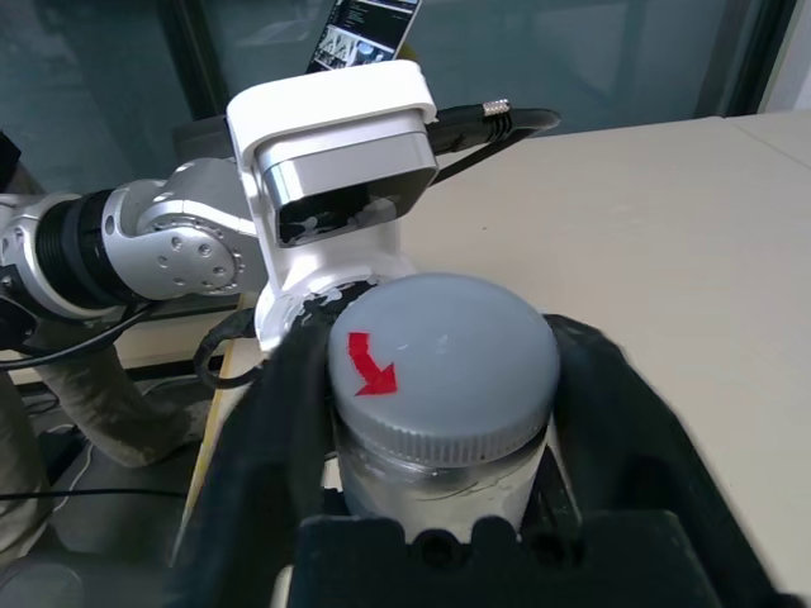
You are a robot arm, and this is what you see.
### Ignore everything else; how wide is the grey cap located at <444, 360>? Answer in mm. No need to be exact. Tell me briefly.
It's about 46 mm across.

